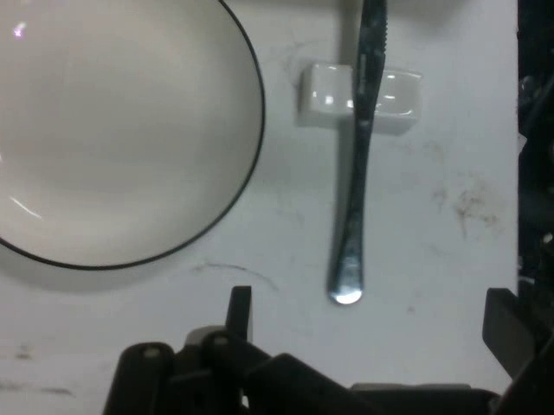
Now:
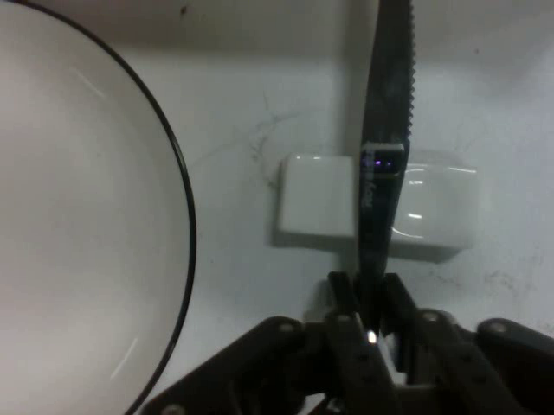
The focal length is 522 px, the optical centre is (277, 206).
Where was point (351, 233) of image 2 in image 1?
[350, 112]
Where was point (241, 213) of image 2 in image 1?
[277, 104]
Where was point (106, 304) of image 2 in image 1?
[193, 162]
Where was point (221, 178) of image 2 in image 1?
[264, 82]
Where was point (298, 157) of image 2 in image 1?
[317, 66]
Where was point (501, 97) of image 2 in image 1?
[431, 36]
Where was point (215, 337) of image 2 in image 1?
[263, 184]
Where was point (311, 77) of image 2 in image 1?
[319, 19]
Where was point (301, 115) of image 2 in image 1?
[314, 43]
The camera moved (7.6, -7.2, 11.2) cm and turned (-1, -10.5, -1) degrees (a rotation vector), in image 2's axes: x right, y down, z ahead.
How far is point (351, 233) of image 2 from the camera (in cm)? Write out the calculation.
In image 1: (350, 112)
Lens distortion: small
Without the rotation = (350, 112) rotated by (1, 10.5, 1) degrees = (454, 100)
Disparity in y = 100 − 233 = -133 px
Pixels from centre = 100 − 206 = -106 px
Depth = (focal length × move down − pixels from centre × move ahead) ÷ disparity = (522 × (-7.2) − (-106) × 11.2) ÷ (-133) = (-3758.4 − (-1187.2)) ÷ (-133) = -2571.2 ÷ (-133) = 19.3 cm
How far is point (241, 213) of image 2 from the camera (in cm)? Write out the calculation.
In image 1: (277, 104)
Lens distortion: small
Without the rotation = (277, 104) rotated by (1, 10.5, 1) degrees = (376, 93)
Disparity in x = 376 − 241 = 135 px
Pixels from centre = 376 − 277 = 99 px
Depth = (focal length × move right − pixels from centre × move ahead) ÷ disparity = (522 × 7.6 − 99 × 11.2) ÷ 135 = (3967.2 − 1108.8) ÷ 135 = 2858.4 ÷ 135 = 21.2 cm
